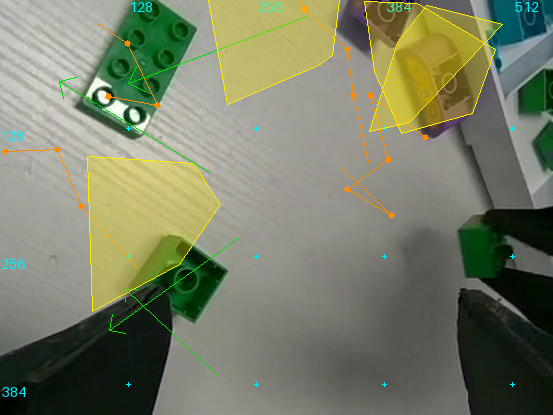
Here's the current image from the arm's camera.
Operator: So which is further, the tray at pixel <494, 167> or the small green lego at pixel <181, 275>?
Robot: tray
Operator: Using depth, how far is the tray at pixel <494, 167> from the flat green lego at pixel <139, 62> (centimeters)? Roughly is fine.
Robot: 26
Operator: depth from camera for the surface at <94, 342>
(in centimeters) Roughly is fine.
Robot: 11
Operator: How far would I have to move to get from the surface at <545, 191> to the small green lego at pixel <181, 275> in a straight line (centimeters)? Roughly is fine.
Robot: 31
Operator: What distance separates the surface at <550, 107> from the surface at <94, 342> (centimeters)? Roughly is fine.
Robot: 41
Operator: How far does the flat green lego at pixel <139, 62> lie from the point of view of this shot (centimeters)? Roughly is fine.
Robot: 28
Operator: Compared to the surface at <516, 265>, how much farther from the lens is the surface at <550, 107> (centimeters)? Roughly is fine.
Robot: 7
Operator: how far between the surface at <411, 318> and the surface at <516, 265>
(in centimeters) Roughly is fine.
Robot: 8
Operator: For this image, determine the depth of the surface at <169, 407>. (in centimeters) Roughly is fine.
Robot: 30
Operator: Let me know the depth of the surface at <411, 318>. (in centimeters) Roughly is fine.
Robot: 39
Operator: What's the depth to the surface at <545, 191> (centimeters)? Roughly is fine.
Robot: 44
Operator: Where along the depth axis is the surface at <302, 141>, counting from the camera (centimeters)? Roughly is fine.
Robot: 34
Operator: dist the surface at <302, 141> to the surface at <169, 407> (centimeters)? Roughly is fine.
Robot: 17
